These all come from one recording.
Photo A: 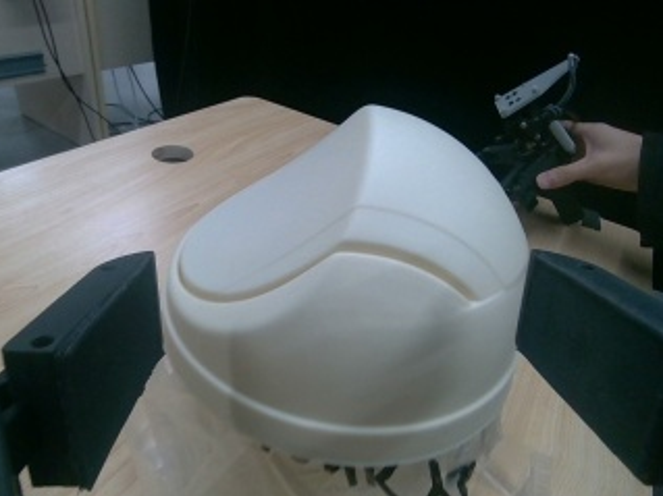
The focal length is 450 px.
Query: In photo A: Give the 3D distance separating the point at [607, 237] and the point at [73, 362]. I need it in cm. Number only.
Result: 59.8
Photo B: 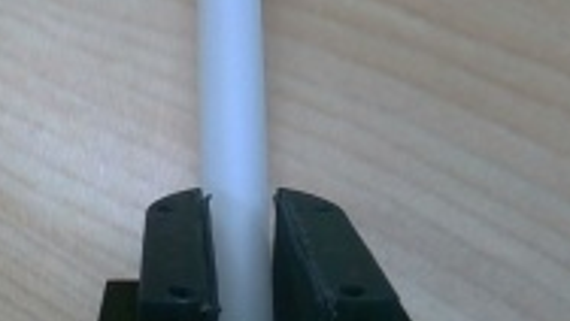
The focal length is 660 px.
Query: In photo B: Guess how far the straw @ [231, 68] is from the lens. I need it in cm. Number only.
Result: 10.2
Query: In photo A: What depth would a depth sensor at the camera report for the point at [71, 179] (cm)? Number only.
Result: 45.2
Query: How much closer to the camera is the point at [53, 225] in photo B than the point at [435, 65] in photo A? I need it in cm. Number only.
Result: 106.6
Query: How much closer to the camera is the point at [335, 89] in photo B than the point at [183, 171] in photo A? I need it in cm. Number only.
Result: 37.1
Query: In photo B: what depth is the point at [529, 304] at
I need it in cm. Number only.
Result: 11.9
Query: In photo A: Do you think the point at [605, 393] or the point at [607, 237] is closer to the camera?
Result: point at [605, 393]
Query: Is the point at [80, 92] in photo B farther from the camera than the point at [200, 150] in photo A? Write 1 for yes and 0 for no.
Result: 0
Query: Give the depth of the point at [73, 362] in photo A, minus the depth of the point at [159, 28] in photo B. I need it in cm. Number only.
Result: -7.5
